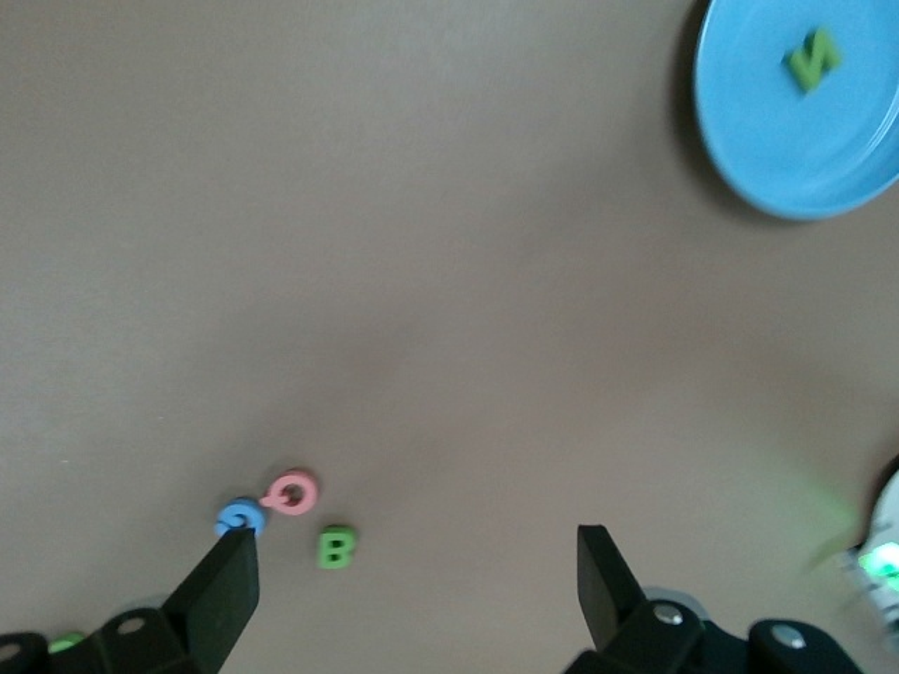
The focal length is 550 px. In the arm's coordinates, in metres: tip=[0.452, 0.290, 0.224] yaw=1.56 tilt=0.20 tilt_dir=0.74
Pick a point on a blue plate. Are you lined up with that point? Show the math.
Blue plate: pixel (806, 155)
Spot straight below the gripper: (388, 341)
Gap right in the picture: about 0.306 m
Gap up in the picture: about 0.126 m
Picture right, in the arm's axes = (cos(yaw), sin(yaw)) = (cos(1.56), sin(1.56)) = (0.011, 1.000)
Picture up, in the arm's axes = (-sin(yaw), cos(yaw)) = (-1.000, 0.011)
Move = gap right * picture right + gap up * picture up = 0.306 * (0.011, 1.000) + 0.126 * (-1.000, 0.011) = (-0.123, 0.307) m
Goal = tip + move = (0.452, 0.290) + (-0.123, 0.307) = (0.329, 0.597) m
Length of the move = sqrt((-0.123)^2 + 0.307^2) = 0.331 m
Lined up (within 0.02 m)? 0.331 >= 0.02, so no
